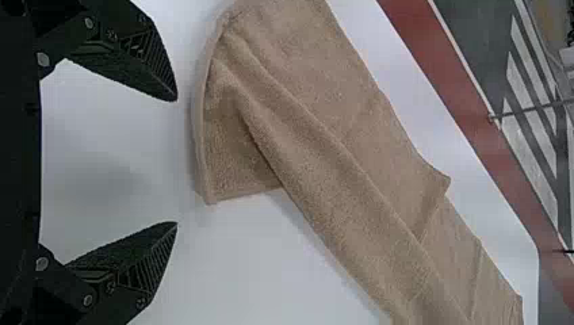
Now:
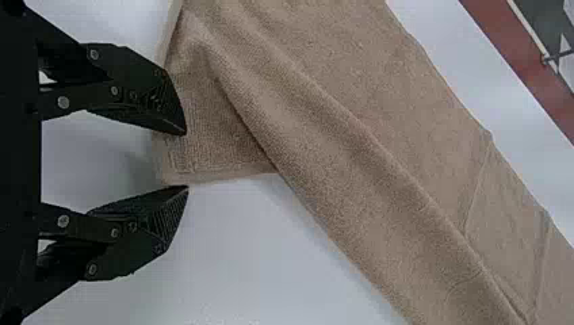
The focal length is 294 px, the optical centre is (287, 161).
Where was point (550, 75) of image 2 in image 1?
[493, 131]
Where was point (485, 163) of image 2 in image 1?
[438, 212]
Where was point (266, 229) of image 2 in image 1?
[260, 259]
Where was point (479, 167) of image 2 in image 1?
[433, 215]
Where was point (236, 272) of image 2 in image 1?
[233, 296]
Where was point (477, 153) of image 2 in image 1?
[432, 203]
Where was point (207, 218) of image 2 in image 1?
[214, 247]
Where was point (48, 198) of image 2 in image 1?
[88, 222]
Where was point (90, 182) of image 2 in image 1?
[123, 210]
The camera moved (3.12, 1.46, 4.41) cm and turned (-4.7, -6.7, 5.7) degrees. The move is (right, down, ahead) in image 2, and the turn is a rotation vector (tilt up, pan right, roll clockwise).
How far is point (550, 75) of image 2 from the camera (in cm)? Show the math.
Match in image 1: (493, 131)
Lens distortion: small
Corrected for the turn = (493, 131) rotated by (4.7, 6.7, -5.7) degrees = (547, 78)
Parallax in x = 547 - 550 = -3 px, too small to triangulate
Depth ≈ 277.8 cm
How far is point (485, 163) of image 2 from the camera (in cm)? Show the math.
Match in image 1: (438, 212)
Lens distortion: small
Corrected for the turn = (438, 212) rotated by (4.7, 6.7, -5.7) degrees = (486, 172)
Parallax in y = 172 - 163 = 9 px, too small to triangulate
Depth ≈ 39.1 cm
